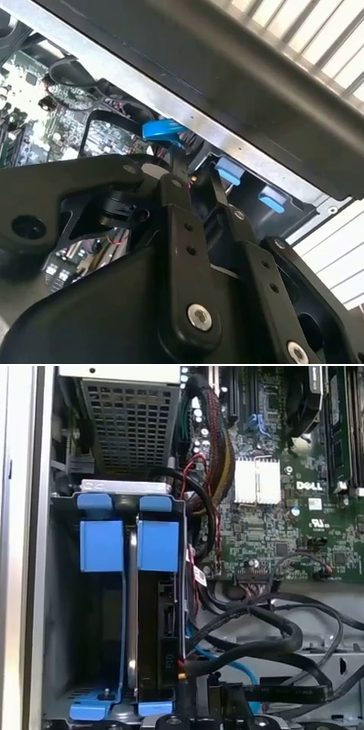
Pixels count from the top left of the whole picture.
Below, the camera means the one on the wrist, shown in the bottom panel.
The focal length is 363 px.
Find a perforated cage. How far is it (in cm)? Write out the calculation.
Pixel: (131, 421)
Opposite edges: (93, 425), (172, 428)
Size in the image = √((172 − 93)² + (428 − 425)²) = 79 px
Real size ≈ 5.0 cm
Distance from the camera = focal length × real size ÷ size in the image = 363 × 5.0 ÷ 79 = 23.0 cm
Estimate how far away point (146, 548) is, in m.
0.186
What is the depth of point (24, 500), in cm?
33.8
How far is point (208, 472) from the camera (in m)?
0.277
